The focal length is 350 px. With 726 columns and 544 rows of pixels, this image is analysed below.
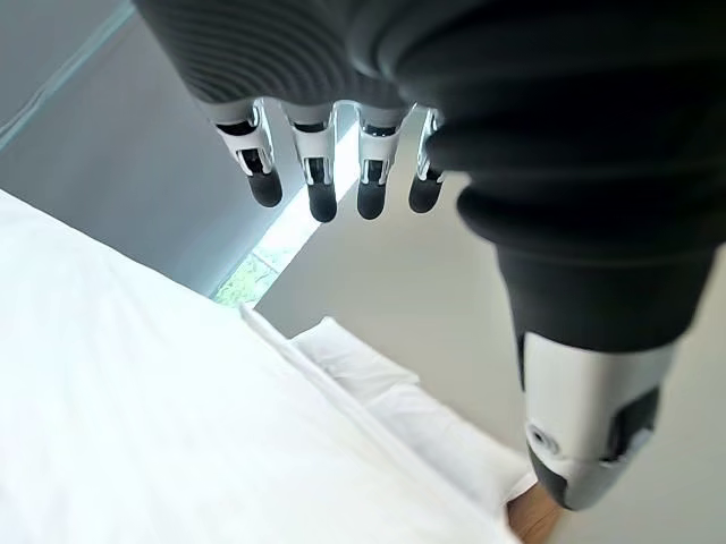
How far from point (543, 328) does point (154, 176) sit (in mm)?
1659

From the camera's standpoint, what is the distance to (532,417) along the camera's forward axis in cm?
9.0

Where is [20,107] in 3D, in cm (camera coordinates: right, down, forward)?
(-116.5, -61.4, 117.0)

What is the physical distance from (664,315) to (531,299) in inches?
0.87

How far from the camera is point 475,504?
0.661m

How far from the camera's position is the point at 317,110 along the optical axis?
0.130 meters

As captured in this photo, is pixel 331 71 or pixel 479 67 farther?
pixel 331 71

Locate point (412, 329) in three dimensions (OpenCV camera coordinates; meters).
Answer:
(0.121, 0.110, 1.031)

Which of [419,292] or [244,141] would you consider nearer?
[244,141]

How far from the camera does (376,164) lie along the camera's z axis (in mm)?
177

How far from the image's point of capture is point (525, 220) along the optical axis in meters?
0.063

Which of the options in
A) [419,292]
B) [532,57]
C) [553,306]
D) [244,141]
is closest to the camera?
[532,57]

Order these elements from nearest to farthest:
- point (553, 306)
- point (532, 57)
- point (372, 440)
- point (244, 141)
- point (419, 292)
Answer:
point (532, 57) < point (553, 306) < point (244, 141) < point (372, 440) < point (419, 292)

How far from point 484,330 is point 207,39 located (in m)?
0.976

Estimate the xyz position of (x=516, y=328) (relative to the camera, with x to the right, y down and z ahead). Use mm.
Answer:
(33, 8, 81)

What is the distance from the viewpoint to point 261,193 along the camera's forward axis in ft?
0.584

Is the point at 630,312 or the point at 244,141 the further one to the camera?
the point at 244,141

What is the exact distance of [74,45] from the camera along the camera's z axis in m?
1.191

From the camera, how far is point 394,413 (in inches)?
31.90

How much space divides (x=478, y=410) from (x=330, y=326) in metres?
0.459

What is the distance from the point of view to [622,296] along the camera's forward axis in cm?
6.4

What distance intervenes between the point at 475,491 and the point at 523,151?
79.8 centimetres

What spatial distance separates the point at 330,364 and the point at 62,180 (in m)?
1.209
